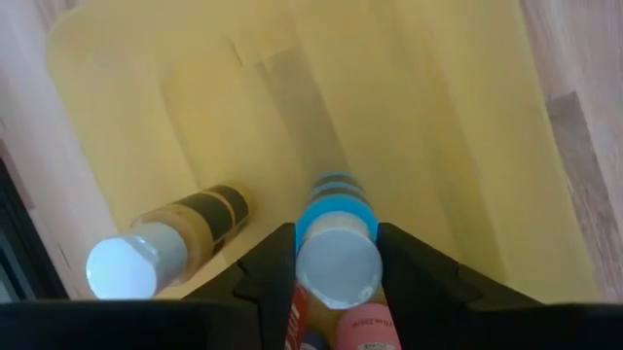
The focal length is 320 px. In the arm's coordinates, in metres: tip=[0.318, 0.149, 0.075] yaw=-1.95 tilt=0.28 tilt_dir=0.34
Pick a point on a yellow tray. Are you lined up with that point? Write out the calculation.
Yellow tray: at (467, 146)
Going straight down, the gripper lands at: (342, 233)
Offset right in the picture: about 0.064 m
Offset up in the picture: about 0.026 m
Picture right, in the arm's axes = (cos(yaw), sin(yaw)) = (cos(-1.95), sin(-1.95)) = (-0.370, -0.929)
Picture up, in the arm's axes = (-sin(yaw), cos(yaw)) = (0.929, -0.370)
Move = offset right * picture right + offset up * picture up = 0.064 * (-0.370, -0.929) + 0.026 * (0.929, -0.370) = (0.000, -0.069) m
Target = tip + move = (0.318, 0.149) + (0.000, -0.069) = (0.318, 0.080) m
Distance to move = sqrt(0.000^2 + (-0.069)^2) = 0.069 m
Lined up (within 0.02 m)? 0.069 >= 0.02, so no
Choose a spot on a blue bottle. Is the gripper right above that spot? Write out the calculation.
Blue bottle: at (336, 244)
Going straight down, the gripper lands at: (342, 233)
Offset right in the picture: about 0.000 m
Offset up in the picture: about 0.002 m
Picture right, in the arm's axes = (cos(yaw), sin(yaw)) = (cos(-1.95), sin(-1.95)) = (-0.370, -0.929)
Picture up, in the arm's axes = (-sin(yaw), cos(yaw)) = (0.929, -0.370)
Move = offset right * picture right + offset up * picture up = 0.000 * (-0.370, -0.929) + 0.002 * (0.929, -0.370) = (0.002, -0.001) m
Target = tip + move = (0.318, 0.149) + (0.002, -0.001) = (0.320, 0.148) m
Distance to move = sqrt(0.002^2 + (-0.001)^2) = 0.002 m
Lined up (within 0.02 m)? 0.002 < 0.02, so yes
